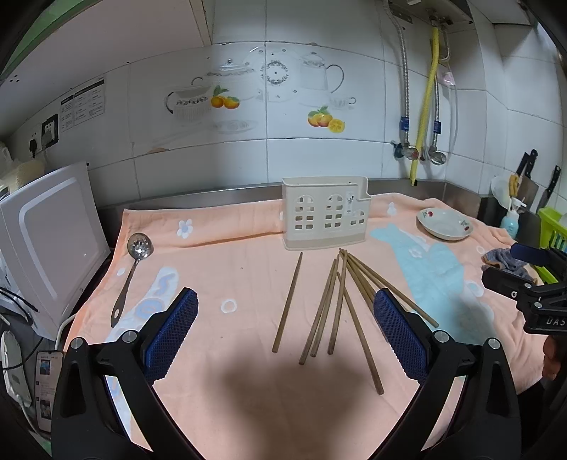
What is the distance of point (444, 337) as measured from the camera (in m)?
0.06

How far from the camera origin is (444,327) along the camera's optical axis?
9.53 inches

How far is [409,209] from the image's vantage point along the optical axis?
59.1cm

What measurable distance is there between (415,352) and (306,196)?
36.6 cm

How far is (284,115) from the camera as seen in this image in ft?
1.50

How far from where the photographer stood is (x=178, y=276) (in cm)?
37.6

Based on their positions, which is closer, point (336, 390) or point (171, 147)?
point (336, 390)

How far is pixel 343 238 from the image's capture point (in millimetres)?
469

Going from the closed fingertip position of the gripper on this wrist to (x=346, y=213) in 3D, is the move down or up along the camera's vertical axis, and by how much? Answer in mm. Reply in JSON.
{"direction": "up", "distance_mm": 67}

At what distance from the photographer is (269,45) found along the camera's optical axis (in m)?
0.37

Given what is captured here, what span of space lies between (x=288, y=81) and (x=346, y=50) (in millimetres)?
189

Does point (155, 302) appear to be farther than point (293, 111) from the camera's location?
No

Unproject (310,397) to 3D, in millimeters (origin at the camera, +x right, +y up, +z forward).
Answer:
(27, -182, 183)

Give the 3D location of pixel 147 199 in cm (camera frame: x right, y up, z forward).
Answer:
(-33.0, 7.1, 44.7)

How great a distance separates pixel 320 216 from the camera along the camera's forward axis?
43.4 cm

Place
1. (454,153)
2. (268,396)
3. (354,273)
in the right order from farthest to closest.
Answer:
(454,153) > (354,273) > (268,396)

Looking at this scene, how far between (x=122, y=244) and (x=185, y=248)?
0.17 m

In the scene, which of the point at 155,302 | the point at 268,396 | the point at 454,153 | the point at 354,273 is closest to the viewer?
the point at 268,396

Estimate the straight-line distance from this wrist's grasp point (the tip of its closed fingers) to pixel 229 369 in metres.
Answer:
0.17

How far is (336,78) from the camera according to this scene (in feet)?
1.43

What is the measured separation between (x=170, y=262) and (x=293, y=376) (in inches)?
13.36

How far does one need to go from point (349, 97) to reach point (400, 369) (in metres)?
0.57

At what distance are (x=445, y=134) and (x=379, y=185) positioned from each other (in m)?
0.36

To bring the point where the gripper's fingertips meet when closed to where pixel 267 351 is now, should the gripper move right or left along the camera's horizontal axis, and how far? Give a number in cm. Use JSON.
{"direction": "left", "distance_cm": 2.2}

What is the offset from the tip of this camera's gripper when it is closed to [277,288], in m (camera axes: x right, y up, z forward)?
(-0.013, -0.064, 0.223)

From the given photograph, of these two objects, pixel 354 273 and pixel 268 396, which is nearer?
pixel 268 396

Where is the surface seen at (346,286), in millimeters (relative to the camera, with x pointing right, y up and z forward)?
(105, -98, 355)
